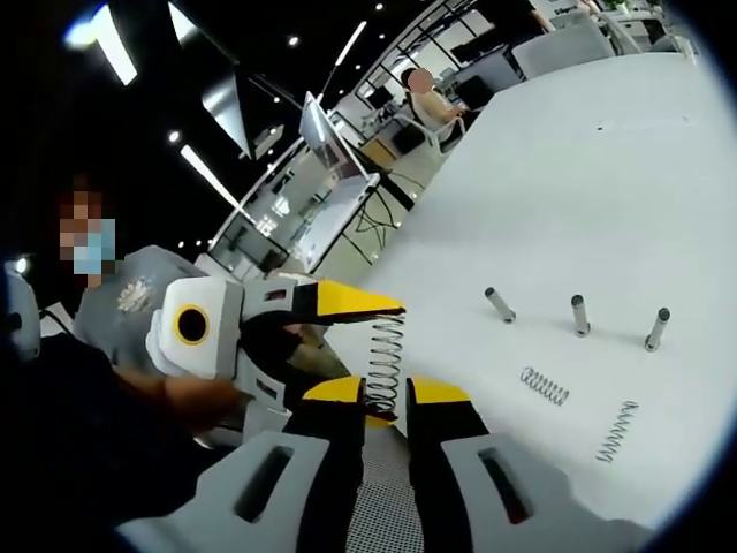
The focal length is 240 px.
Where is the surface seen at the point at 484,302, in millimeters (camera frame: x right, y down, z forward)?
(137, 39, 292)

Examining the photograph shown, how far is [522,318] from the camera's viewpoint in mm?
235

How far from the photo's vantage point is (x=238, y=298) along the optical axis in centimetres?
16.8

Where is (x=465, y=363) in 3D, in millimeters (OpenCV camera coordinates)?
(102, 106, 256)

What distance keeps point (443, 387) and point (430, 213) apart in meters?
0.515

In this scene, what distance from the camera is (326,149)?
0.587 metres

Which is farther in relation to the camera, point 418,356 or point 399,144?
point 399,144

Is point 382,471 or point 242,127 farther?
point 242,127

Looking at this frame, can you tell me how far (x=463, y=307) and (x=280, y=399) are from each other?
25.7cm

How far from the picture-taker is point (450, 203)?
0.516m

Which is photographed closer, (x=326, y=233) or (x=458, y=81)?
(x=326, y=233)

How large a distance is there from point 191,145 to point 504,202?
14.487ft

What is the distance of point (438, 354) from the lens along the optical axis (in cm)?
29.7

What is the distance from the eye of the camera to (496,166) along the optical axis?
46.0cm

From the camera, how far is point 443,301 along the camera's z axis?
350mm

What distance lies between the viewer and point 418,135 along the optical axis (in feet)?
14.074

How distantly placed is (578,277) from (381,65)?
20.321 feet

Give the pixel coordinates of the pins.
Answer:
[578,315]
